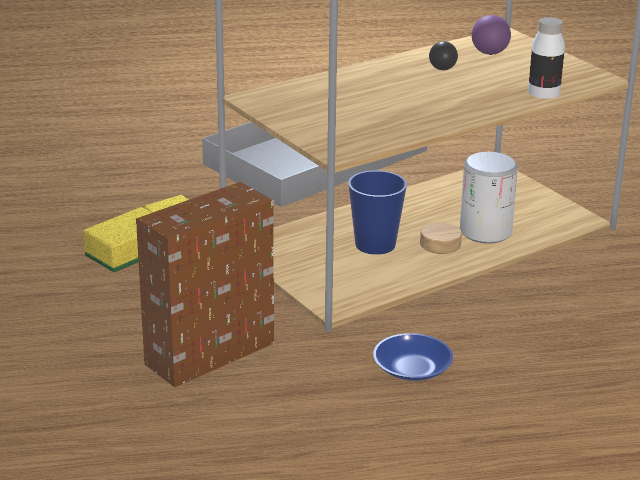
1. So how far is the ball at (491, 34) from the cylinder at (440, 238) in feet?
1.0 ft
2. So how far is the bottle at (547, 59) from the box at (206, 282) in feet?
1.8 ft
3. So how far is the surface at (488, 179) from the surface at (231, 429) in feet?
1.8 ft
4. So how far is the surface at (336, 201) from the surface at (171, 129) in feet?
1.2 ft
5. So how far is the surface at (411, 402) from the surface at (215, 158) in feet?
2.2 ft
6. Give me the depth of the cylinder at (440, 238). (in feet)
6.3 ft
